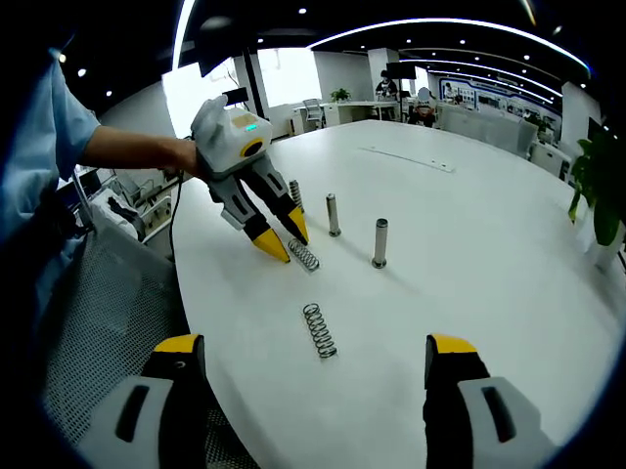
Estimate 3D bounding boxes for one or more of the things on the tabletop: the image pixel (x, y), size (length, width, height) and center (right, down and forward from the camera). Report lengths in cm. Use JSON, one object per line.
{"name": "metal pin", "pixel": [379, 260], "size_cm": [1.4, 1.2, 5.6], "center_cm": [7.0, 1.2, 20.7]}

